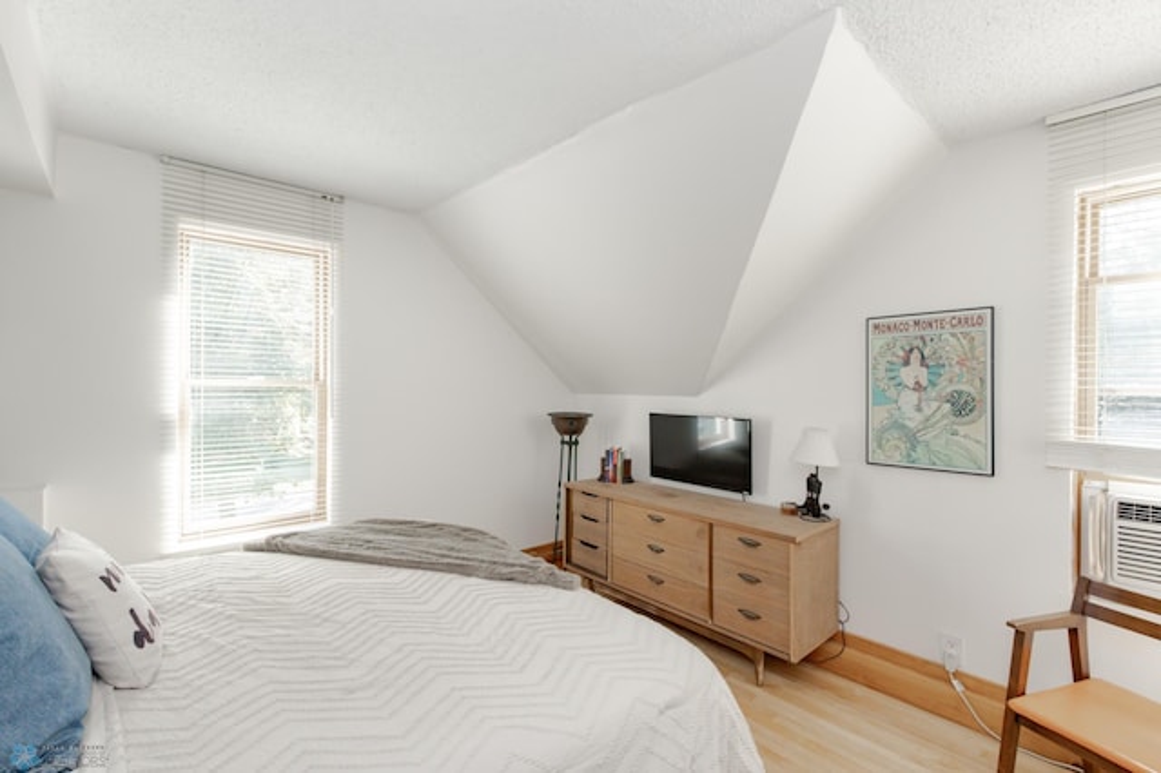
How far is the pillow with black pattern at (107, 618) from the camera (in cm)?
128.8
